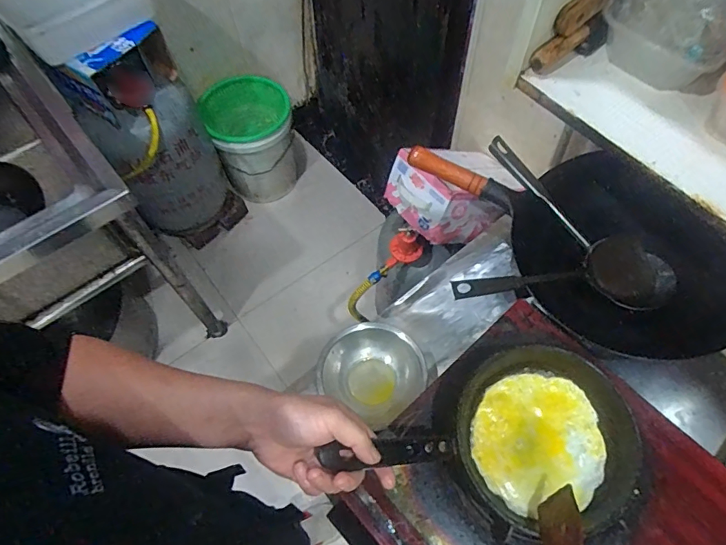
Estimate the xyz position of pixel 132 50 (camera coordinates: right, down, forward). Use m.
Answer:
(-0.545, -0.525, 1.133)

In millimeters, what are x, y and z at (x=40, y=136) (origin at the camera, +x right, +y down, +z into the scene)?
(-786, -331, 1169)

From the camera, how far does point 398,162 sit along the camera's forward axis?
3.237 ft

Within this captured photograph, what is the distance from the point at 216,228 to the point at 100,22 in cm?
79.3

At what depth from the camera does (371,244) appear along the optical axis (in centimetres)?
171.8

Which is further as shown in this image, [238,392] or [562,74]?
[562,74]

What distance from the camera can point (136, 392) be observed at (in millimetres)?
403

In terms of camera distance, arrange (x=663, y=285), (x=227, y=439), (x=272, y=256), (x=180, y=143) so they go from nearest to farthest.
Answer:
1. (x=227, y=439)
2. (x=663, y=285)
3. (x=180, y=143)
4. (x=272, y=256)

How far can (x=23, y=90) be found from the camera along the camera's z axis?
1107 millimetres

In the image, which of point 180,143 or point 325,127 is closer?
point 180,143

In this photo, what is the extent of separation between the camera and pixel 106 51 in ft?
3.53

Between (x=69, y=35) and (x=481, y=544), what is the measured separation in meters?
1.22

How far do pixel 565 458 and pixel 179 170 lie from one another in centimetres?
126.1

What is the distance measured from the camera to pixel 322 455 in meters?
0.42

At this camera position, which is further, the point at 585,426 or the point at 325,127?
the point at 325,127

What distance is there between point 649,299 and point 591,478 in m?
0.33

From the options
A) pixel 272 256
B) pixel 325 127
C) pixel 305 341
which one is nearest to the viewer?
pixel 305 341

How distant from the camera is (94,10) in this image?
1.02 meters

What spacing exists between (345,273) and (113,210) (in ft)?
2.97

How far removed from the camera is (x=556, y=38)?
0.52 metres

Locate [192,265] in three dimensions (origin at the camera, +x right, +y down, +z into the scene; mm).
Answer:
(-623, -25, 1717)

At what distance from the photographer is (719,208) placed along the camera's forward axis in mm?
452

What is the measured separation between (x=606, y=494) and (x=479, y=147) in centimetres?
84.1
